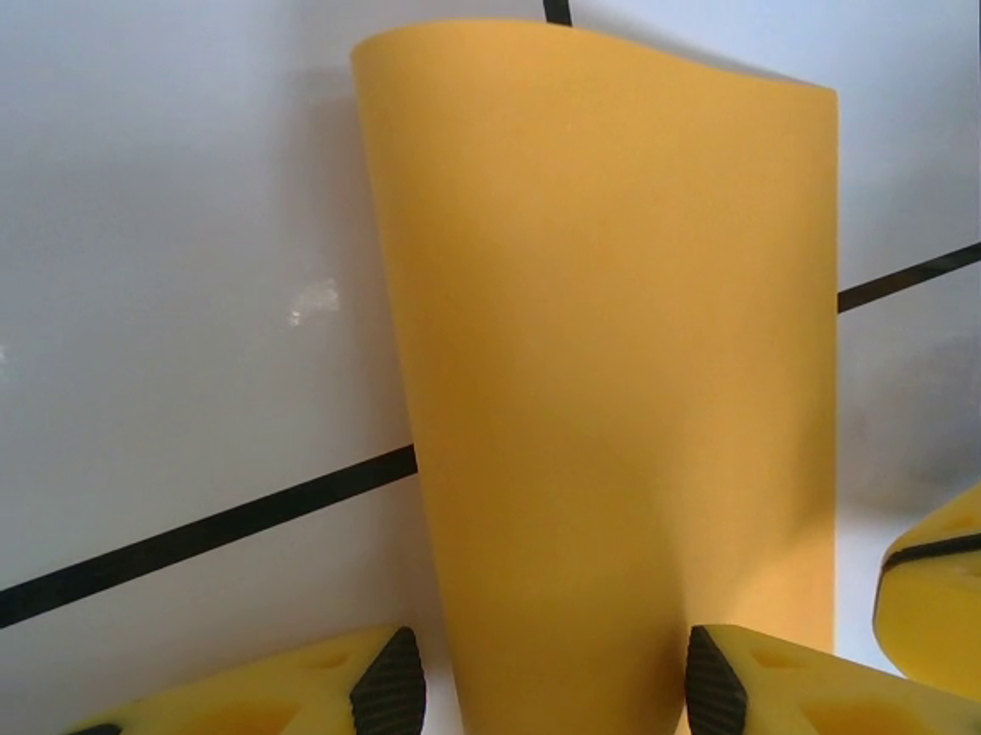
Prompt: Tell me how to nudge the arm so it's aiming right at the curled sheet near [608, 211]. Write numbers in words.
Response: right one centimetre; up six centimetres

